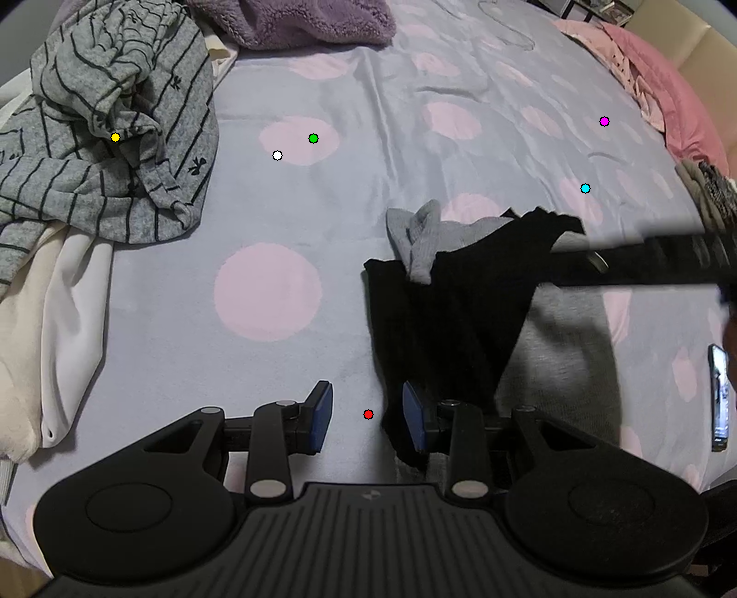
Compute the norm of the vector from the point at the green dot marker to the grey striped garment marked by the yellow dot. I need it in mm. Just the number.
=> 171
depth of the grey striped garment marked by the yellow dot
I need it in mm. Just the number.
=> 165
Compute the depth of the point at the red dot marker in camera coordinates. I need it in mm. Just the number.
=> 208
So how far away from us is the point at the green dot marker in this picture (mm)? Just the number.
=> 281
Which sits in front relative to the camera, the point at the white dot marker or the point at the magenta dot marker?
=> point at the white dot marker
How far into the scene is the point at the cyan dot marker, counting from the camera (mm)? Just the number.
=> 357
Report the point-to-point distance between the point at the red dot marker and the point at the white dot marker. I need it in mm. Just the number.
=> 216
